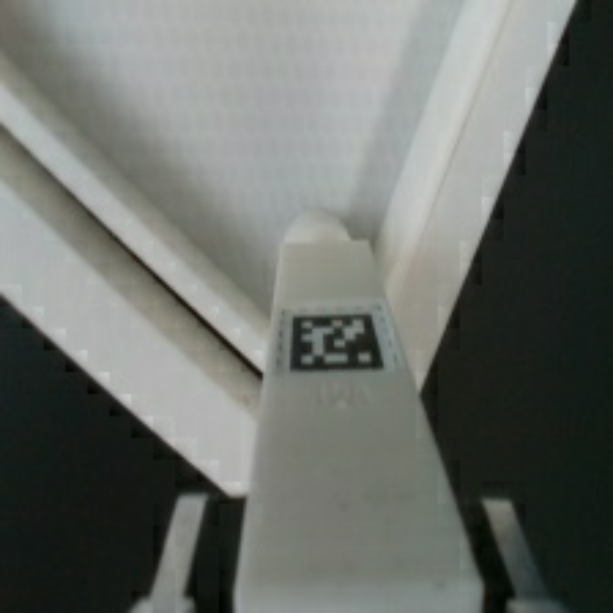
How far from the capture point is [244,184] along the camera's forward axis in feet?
0.586

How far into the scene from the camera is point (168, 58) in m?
0.169

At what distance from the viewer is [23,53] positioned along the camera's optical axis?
16.3 centimetres

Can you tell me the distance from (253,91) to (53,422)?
4.49 inches

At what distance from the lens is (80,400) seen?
0.182m

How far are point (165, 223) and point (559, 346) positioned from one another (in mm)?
182

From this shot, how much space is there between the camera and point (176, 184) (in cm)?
17.5

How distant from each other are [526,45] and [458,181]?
0.037m

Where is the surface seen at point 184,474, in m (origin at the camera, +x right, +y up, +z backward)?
(-0.056, -0.043, -0.192)

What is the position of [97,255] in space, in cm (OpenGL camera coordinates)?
(-7.3, 0.9, -14.7)

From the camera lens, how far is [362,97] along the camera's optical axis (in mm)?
180

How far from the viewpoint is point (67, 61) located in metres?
0.165

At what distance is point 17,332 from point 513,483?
0.226m

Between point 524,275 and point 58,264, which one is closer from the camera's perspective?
point 58,264

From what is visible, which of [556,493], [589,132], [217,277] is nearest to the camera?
[217,277]

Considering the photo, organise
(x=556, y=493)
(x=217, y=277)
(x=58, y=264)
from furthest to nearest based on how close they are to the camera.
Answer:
1. (x=556, y=493)
2. (x=217, y=277)
3. (x=58, y=264)

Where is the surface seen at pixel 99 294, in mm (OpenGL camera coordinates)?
(-71, 1, -147)

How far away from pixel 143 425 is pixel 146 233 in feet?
0.199

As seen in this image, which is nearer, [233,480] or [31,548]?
[233,480]

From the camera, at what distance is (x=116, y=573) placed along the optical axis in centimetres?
19.4

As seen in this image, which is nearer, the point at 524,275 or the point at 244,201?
the point at 244,201

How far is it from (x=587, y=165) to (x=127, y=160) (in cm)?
20.0

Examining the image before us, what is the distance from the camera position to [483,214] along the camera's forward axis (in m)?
0.165
